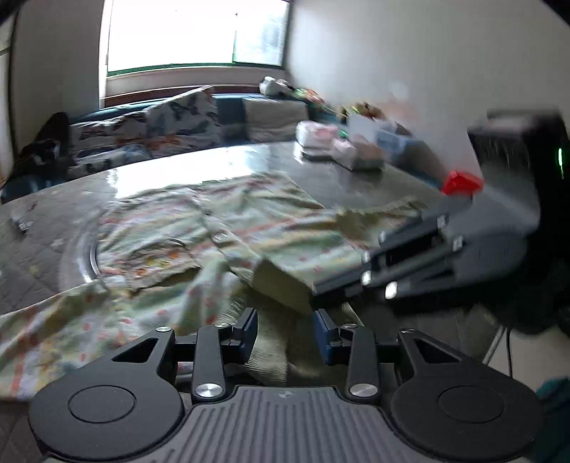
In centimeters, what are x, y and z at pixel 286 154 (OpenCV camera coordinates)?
(-0.2, -24.6, 65.2)

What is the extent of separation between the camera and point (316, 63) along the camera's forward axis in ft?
7.601

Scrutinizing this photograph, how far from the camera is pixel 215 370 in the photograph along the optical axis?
0.071 meters

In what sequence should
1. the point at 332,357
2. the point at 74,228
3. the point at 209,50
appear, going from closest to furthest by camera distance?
the point at 332,357, the point at 74,228, the point at 209,50

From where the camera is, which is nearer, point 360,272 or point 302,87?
point 360,272

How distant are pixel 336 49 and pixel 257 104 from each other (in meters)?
1.056

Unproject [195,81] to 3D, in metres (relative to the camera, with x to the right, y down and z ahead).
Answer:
(-0.947, -1.750, 2.219)

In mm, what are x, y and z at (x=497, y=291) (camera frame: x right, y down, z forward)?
(104, 20, 100)

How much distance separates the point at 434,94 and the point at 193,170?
6.155ft

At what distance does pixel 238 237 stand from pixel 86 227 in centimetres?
24.0

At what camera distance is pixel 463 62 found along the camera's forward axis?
1174mm

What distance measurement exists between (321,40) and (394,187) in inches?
101.77

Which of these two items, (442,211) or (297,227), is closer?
(442,211)

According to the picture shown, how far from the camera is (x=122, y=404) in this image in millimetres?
48

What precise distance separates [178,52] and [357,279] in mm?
3028

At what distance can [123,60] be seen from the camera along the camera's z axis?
5.736ft

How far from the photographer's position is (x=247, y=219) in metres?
0.370

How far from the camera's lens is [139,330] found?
0.632ft

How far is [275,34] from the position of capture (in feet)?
7.910

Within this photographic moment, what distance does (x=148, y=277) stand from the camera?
251 mm

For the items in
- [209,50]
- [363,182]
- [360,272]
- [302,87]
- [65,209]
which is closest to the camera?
[360,272]

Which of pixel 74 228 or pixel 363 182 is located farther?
pixel 363 182

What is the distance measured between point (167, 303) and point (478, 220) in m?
0.261
